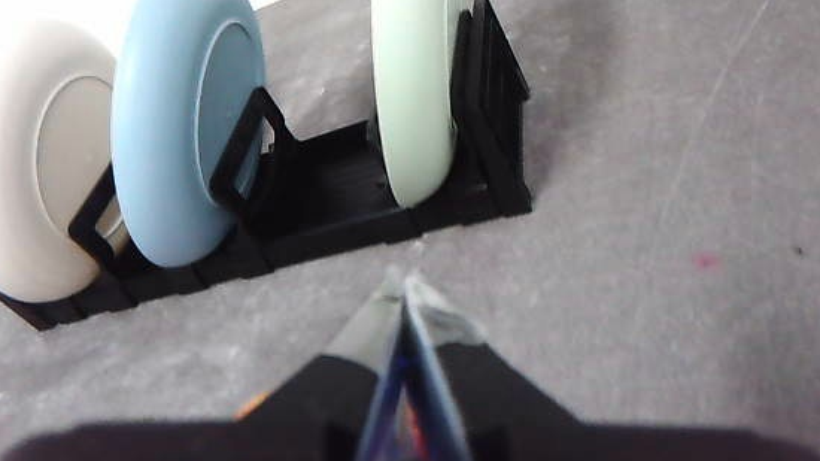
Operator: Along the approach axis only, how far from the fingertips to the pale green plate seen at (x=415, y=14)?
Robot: 176 millimeters ahead.
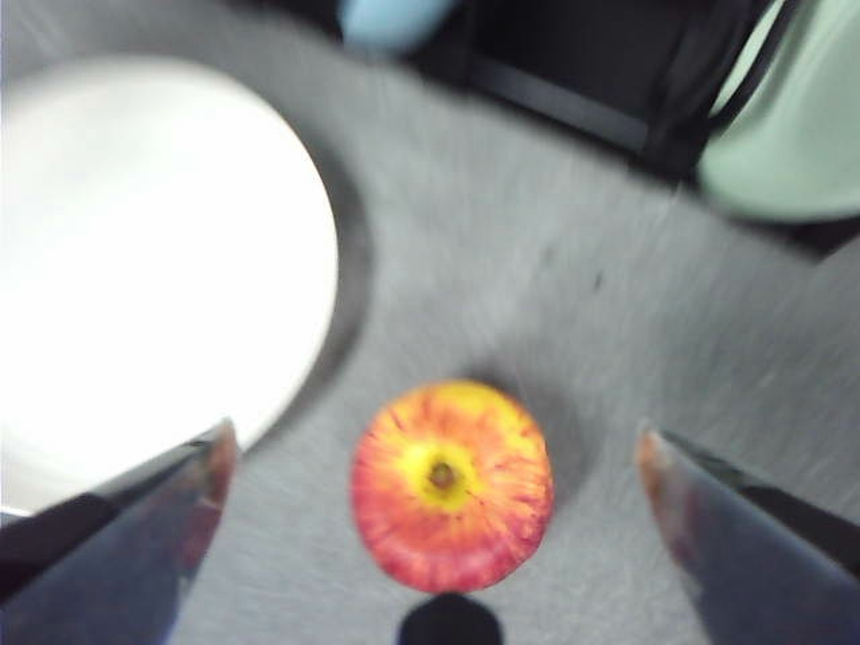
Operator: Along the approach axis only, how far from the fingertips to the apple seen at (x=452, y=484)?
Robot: 44 millimeters ahead.
